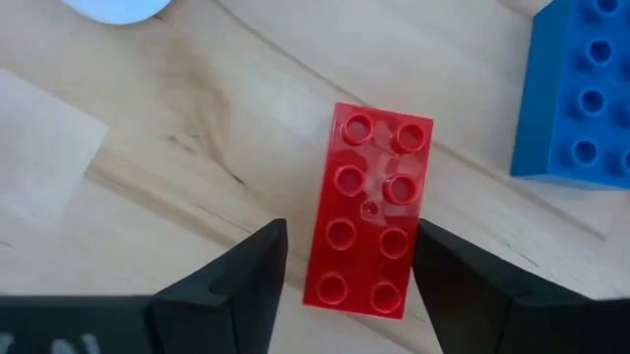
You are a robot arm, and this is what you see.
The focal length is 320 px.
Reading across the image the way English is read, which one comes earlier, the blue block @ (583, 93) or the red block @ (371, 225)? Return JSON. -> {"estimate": "the red block"}
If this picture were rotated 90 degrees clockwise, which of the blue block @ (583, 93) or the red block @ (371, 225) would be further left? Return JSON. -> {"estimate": "the red block"}
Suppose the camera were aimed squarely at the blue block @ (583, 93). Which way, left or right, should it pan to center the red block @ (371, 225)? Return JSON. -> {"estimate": "left"}
